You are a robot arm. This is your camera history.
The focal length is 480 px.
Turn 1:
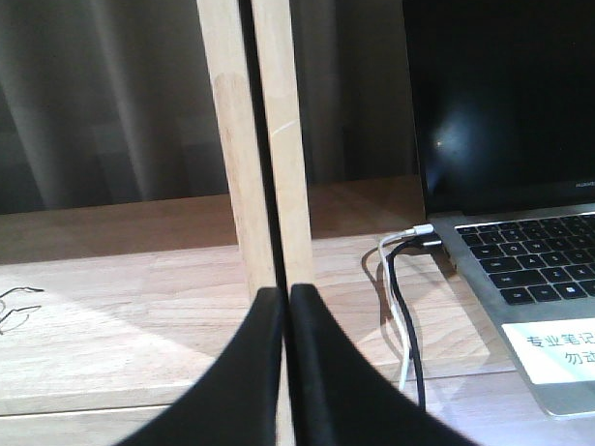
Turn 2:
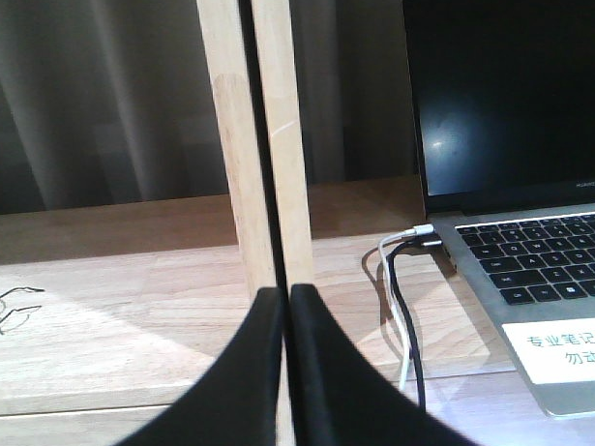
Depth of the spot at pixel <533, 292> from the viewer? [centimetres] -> 35.7 cm.
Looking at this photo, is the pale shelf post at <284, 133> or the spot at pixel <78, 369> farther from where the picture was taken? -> The spot at pixel <78, 369>.
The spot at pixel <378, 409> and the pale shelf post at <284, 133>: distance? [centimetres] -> 14.2 cm.
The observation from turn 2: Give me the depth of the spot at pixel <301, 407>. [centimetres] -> 8.8 cm.
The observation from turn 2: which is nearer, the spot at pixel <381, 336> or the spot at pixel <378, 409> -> The spot at pixel <378, 409>.
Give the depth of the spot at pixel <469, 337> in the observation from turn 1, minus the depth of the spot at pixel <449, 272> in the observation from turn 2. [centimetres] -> -6.8 cm.
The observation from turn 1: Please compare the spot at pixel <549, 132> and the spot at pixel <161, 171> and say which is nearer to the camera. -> The spot at pixel <549, 132>.
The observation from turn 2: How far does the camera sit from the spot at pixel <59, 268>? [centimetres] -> 47.5 cm.
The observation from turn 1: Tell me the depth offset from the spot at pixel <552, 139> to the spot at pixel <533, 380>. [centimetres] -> -17.5 cm.
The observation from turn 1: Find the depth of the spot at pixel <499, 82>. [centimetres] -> 46.3 cm.
